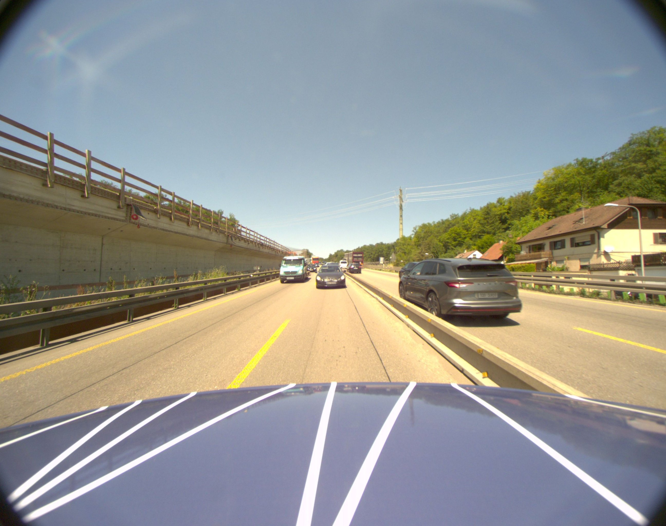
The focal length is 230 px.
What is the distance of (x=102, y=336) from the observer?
587 centimetres

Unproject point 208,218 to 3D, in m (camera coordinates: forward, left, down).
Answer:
(16.80, 9.04, -3.35)

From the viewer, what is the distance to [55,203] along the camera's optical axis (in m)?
7.60

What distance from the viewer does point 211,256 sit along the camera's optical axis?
770 inches

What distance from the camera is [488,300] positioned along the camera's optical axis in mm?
3856

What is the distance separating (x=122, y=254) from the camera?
36.8 feet

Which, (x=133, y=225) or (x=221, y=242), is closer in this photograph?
(x=133, y=225)

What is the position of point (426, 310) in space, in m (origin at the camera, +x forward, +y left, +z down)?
(6.39, -2.53, 1.21)

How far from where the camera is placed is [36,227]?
7681 millimetres

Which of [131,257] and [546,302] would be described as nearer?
[546,302]

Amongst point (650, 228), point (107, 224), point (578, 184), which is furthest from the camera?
point (578, 184)

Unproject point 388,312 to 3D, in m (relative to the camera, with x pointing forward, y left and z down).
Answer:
(7.23, -1.69, 1.46)

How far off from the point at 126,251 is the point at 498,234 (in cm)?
9131

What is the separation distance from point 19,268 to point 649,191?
268 feet

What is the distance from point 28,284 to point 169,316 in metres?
4.64

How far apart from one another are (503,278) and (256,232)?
27.1m

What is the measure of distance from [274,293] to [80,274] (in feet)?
25.9

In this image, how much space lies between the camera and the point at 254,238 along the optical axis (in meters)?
27.2

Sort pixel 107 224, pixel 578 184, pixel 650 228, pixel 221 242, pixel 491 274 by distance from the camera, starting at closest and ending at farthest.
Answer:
pixel 491 274, pixel 107 224, pixel 221 242, pixel 650 228, pixel 578 184

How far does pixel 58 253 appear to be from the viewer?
8.57m

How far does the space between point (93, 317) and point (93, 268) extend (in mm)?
6265

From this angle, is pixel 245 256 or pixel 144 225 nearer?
pixel 144 225

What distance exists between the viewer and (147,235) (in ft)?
39.1
